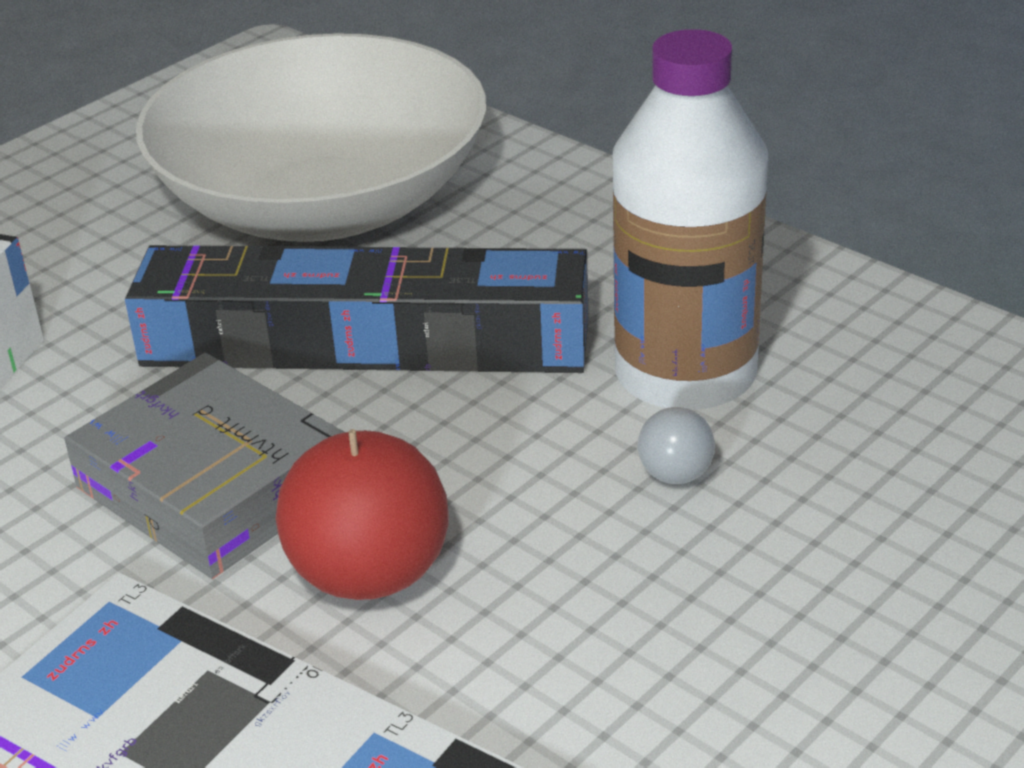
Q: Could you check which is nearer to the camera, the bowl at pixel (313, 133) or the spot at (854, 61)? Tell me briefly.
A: The bowl at pixel (313, 133) is nearer.
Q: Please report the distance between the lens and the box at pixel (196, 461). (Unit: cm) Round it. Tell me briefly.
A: Somewhere near 68cm.
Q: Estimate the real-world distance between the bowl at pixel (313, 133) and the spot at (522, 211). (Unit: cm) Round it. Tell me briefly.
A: roughly 13cm
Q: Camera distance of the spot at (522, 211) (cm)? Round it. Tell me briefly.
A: Approximately 86cm.
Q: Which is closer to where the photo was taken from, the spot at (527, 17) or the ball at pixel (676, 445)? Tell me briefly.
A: The ball at pixel (676, 445) is nearer the lens.
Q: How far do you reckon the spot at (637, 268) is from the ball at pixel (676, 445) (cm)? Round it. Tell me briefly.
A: Just about 8cm.
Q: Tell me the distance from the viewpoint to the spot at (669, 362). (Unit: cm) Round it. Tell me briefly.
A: About 72cm.
